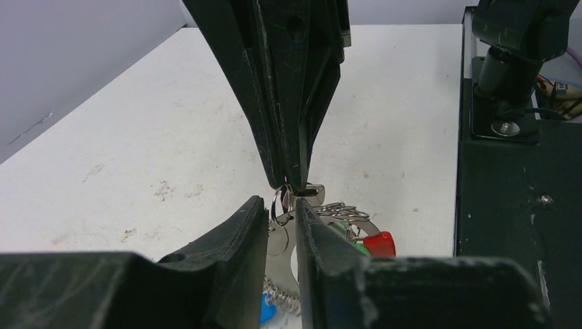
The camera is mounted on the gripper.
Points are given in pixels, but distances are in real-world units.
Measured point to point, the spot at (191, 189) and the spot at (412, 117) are 32 cm apart.
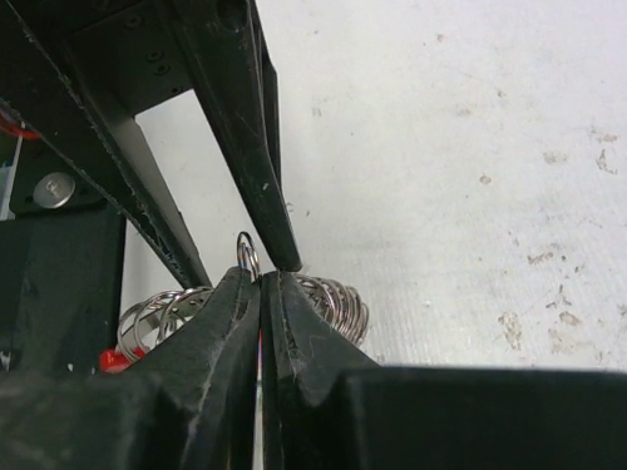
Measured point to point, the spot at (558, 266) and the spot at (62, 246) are 31 cm apart.
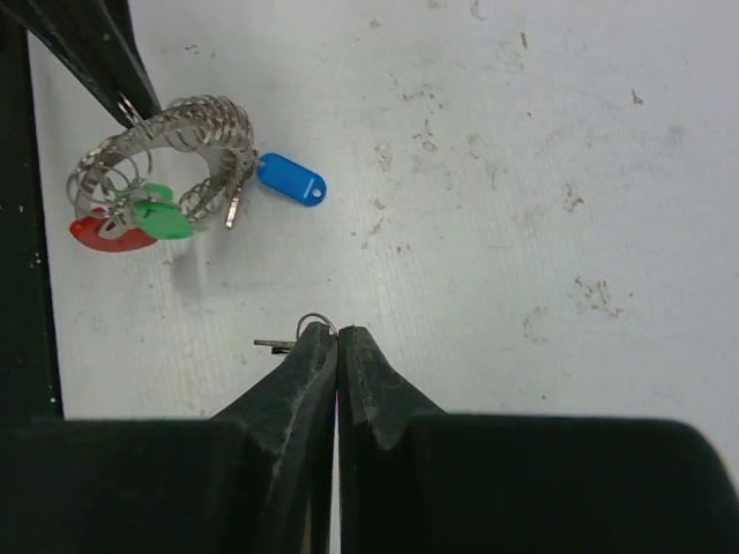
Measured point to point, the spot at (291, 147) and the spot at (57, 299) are 18 cm apart.
